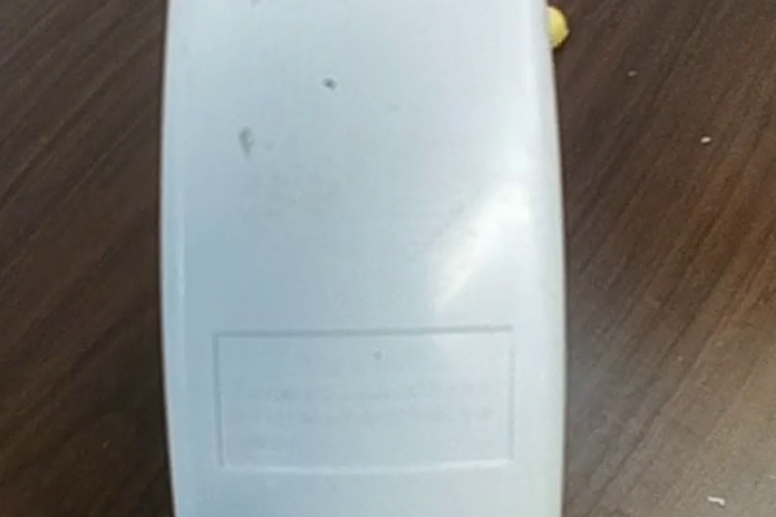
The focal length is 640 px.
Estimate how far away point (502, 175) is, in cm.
7.9
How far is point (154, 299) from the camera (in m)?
0.25
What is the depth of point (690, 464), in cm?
18.0
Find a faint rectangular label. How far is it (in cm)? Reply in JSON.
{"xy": [420, 399], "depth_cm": 7.7}
